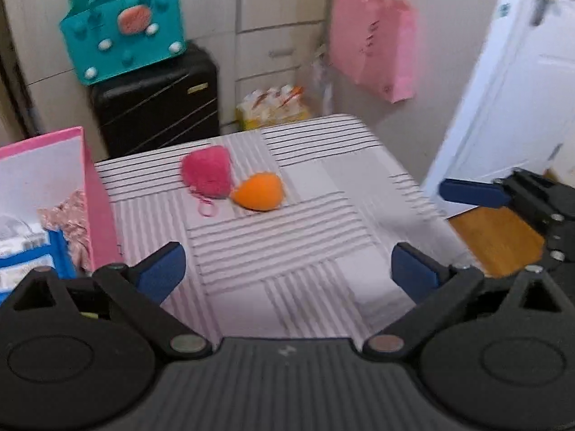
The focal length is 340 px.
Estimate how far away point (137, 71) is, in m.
0.794
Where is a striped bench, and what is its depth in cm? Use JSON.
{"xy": [310, 264], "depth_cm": 32.4}
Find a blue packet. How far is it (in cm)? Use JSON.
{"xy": [7, 268], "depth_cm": 20.3}
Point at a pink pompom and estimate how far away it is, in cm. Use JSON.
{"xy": [207, 169], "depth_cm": 35.6}
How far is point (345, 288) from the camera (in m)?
0.308
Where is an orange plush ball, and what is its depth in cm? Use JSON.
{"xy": [259, 192], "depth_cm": 34.9}
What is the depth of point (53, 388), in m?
0.037
